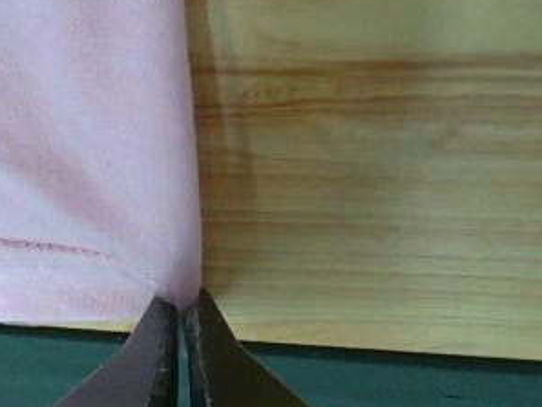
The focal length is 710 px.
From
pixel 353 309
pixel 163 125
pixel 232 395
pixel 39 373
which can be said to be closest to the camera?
pixel 232 395

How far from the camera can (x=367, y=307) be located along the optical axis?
145 millimetres

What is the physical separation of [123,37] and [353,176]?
0.045 metres

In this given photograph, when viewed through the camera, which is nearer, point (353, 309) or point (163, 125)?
point (163, 125)

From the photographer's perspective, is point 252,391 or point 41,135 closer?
point 252,391

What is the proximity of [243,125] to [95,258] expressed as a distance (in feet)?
0.142

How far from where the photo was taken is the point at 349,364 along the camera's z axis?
153 millimetres

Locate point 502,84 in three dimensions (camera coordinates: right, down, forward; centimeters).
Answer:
(3.4, -1.8, 11.1)

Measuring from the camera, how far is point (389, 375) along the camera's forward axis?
0.505ft

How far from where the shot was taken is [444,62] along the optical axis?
110 millimetres

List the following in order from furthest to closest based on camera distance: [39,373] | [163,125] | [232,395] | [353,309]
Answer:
1. [39,373]
2. [353,309]
3. [163,125]
4. [232,395]

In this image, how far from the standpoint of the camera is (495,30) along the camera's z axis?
106 millimetres

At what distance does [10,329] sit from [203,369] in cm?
7.9

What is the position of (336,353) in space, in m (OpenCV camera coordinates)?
(0.014, 0.032, 0.154)

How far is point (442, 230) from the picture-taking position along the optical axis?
13.0 cm

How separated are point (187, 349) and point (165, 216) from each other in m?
0.025

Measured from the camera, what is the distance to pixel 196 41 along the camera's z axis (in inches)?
4.40

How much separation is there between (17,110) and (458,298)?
8.9 centimetres

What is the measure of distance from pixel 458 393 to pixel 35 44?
0.111 m

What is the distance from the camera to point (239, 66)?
11.4cm

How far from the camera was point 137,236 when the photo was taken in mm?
132

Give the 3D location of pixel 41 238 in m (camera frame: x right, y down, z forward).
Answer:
(-0.046, 0.007, 0.138)

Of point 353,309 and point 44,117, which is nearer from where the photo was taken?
point 44,117
